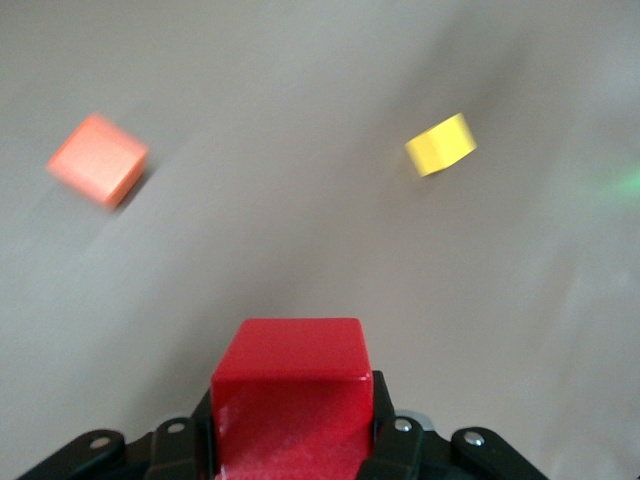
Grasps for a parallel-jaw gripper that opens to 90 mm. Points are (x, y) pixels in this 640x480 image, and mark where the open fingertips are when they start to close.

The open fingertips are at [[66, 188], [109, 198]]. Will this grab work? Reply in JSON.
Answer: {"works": false, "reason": "too_narrow"}

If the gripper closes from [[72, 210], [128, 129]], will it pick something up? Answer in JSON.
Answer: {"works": true}

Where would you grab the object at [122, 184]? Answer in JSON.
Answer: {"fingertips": [[61, 144], [141, 193]]}

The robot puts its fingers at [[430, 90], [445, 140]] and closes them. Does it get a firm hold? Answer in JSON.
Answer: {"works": false, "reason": "finger_hits_object"}

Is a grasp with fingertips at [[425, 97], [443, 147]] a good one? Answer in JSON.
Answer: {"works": false, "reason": "finger_hits_object"}

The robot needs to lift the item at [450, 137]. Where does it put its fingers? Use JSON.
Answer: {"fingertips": [[417, 121], [456, 172]]}

